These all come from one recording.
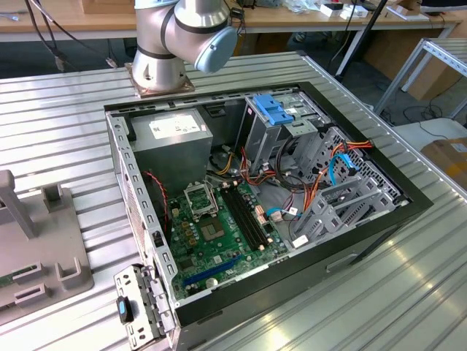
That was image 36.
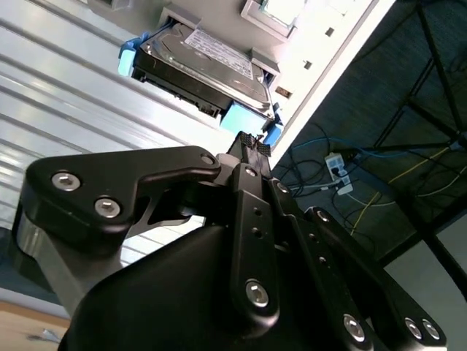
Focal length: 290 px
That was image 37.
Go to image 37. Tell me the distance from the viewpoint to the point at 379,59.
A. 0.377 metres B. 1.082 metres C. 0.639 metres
B. 1.082 metres

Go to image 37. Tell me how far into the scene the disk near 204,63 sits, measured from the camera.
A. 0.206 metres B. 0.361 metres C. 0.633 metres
A. 0.206 metres

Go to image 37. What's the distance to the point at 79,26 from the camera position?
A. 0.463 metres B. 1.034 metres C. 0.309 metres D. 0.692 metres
C. 0.309 metres

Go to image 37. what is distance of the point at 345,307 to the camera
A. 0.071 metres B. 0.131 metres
A. 0.071 metres

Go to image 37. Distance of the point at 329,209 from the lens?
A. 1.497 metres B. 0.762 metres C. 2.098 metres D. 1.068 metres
A. 1.497 metres

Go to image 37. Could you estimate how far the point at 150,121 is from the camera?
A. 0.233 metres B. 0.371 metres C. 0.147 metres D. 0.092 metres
B. 0.371 metres

